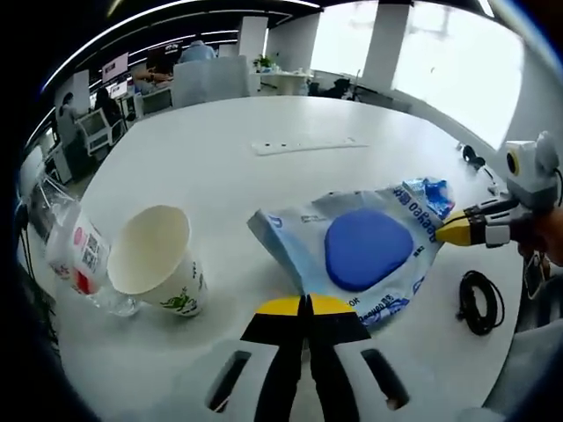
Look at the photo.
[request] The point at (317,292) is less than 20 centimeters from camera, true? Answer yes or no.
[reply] yes
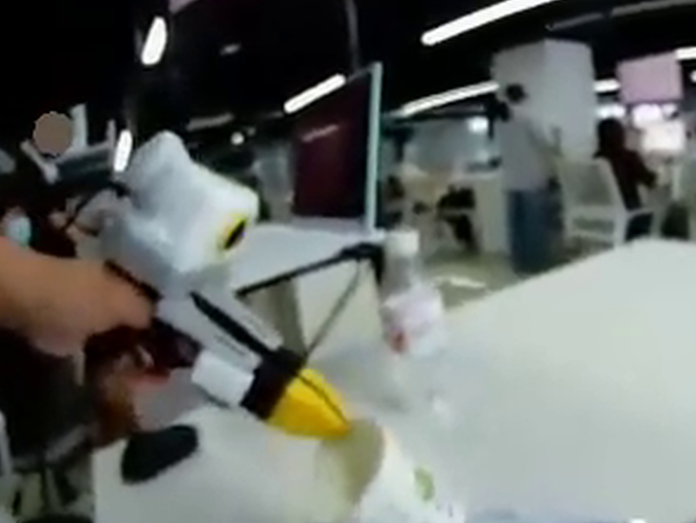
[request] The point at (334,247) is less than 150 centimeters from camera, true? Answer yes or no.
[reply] yes
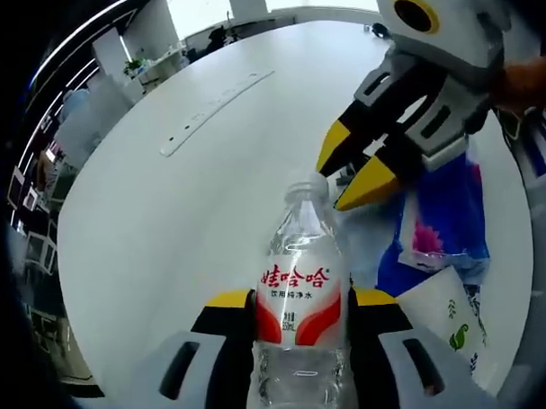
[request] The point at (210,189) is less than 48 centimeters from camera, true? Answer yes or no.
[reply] yes
